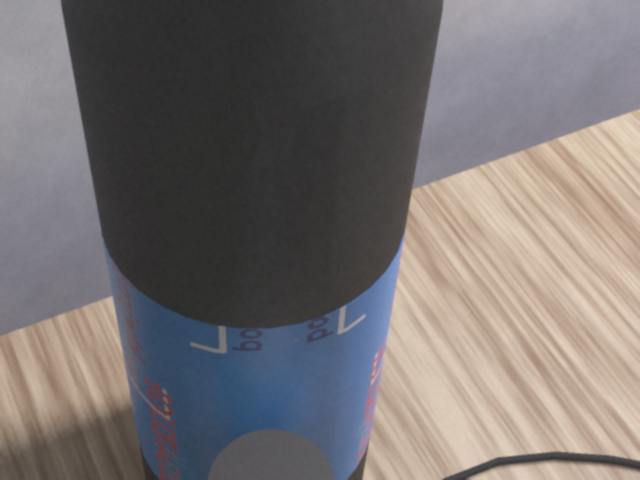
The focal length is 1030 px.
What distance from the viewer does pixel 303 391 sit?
298 mm

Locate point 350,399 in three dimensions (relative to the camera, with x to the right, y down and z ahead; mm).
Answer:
(9, 50, 320)

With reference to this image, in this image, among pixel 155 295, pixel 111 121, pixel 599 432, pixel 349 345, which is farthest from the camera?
pixel 599 432

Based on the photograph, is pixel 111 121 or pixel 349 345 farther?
pixel 349 345

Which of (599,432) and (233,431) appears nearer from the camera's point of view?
(233,431)

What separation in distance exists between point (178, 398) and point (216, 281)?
0.065m

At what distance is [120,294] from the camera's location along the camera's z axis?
29.0 centimetres

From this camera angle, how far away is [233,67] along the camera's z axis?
0.206 meters

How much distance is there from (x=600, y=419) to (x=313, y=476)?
0.227 meters

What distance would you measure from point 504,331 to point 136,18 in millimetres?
294

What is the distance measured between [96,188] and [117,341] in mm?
195

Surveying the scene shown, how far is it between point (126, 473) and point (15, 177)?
6.17 inches

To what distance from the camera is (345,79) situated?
0.212 meters

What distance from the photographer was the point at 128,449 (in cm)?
41.6

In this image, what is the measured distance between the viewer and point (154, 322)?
281 mm

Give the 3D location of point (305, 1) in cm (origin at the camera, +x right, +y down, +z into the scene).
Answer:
(-0.3, -4.7, 20.3)

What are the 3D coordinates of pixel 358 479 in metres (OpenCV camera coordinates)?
(0.015, 0.090, 0.388)

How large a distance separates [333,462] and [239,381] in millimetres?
72

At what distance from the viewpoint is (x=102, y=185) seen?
256 mm

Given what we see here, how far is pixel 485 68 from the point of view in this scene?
0.590 m

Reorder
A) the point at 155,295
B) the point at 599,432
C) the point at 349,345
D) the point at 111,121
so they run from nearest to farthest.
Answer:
the point at 111,121
the point at 155,295
the point at 349,345
the point at 599,432

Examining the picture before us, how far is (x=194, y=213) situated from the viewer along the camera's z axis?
0.236 meters
